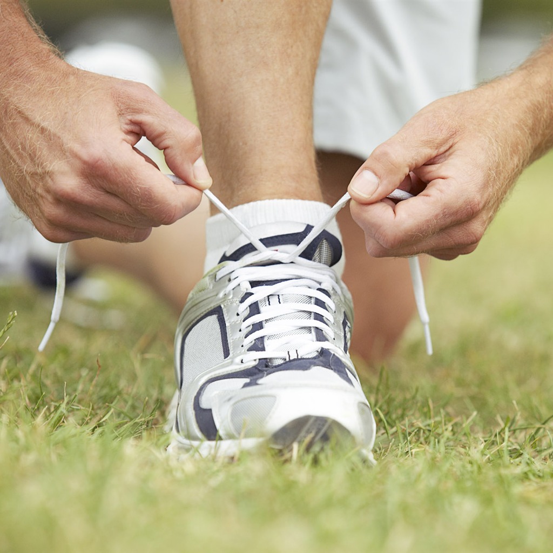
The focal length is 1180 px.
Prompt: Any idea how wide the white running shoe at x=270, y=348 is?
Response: Around 10.1 centimetres across.

